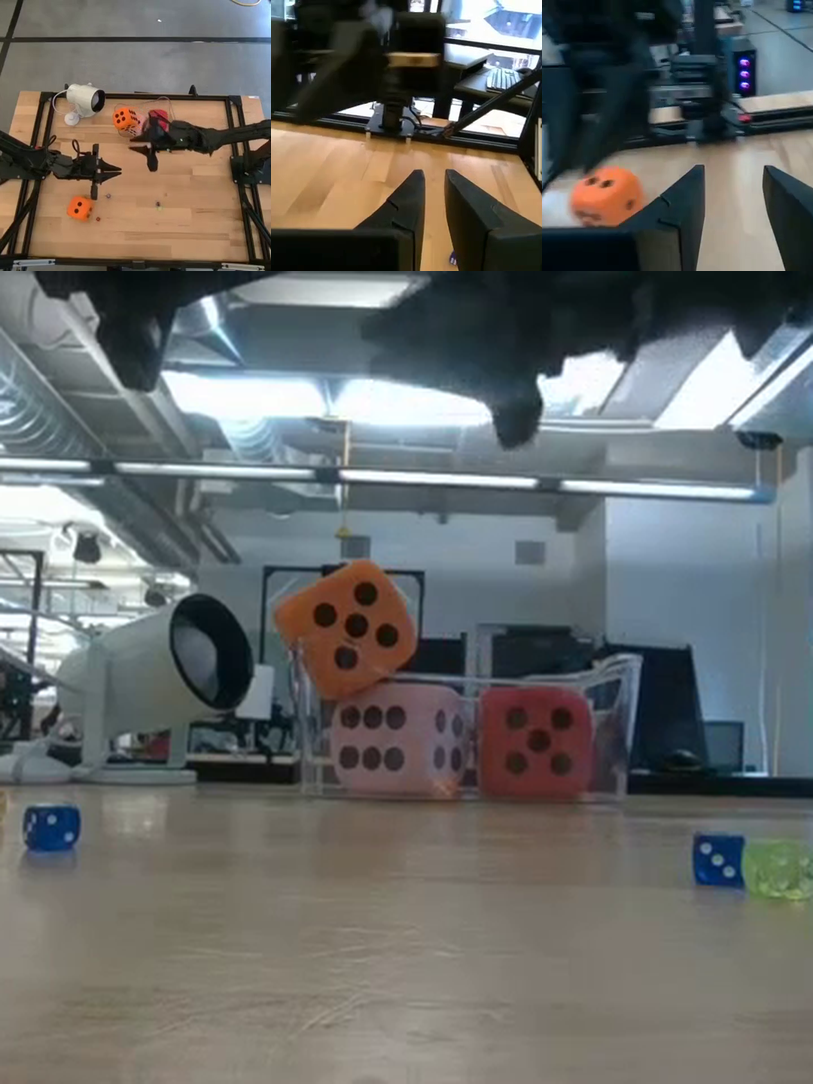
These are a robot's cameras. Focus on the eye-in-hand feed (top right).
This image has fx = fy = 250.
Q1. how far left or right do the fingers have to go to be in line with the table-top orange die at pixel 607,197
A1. 6.3 inches left

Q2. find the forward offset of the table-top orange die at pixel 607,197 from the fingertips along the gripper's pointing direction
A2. 7.5 inches

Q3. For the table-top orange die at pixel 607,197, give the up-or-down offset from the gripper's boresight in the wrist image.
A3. 5.8 inches down

